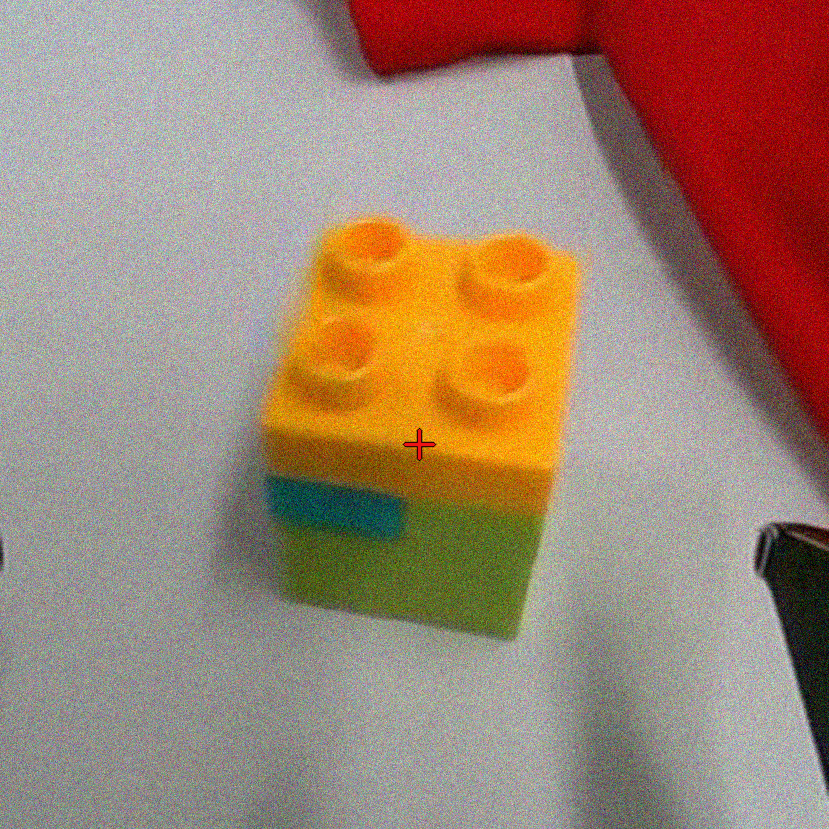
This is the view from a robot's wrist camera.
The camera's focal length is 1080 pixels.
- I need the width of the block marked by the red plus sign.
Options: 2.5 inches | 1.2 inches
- 1.2 inches
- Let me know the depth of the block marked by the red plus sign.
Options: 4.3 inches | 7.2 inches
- 4.3 inches
